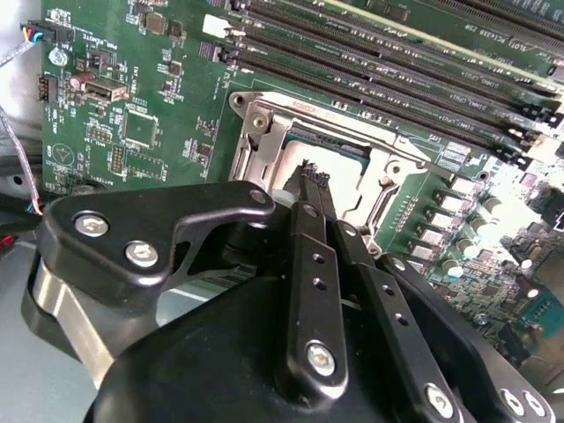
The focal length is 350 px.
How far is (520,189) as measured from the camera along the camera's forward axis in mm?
175

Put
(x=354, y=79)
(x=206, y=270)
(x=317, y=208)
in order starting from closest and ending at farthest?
(x=206, y=270) → (x=317, y=208) → (x=354, y=79)

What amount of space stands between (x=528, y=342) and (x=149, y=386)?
22.8cm

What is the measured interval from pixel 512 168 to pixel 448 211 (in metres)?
0.036

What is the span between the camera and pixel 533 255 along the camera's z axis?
187mm

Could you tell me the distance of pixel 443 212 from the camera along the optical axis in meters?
0.177

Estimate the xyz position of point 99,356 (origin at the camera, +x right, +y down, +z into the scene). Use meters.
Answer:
(-0.034, 0.027, 0.064)

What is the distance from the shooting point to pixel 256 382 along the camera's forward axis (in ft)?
0.200

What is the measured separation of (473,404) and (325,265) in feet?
0.153

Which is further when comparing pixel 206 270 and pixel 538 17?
pixel 538 17

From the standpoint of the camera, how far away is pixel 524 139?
0.150 metres

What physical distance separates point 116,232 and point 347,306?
0.059 m

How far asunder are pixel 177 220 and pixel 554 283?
7.75 inches

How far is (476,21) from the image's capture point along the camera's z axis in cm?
14.1

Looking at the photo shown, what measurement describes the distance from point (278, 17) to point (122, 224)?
0.113m

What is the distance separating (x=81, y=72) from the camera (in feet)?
0.546

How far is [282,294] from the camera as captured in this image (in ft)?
0.270

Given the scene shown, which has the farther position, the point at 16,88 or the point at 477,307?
the point at 477,307

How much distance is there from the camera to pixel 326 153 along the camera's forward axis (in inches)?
6.53

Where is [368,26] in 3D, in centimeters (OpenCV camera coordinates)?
(3.6, -7.6, 14.3)

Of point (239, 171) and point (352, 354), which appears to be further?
point (239, 171)

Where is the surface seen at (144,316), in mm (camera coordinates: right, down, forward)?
(-28, 22, 71)

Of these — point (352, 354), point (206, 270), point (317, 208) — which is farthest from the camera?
point (317, 208)
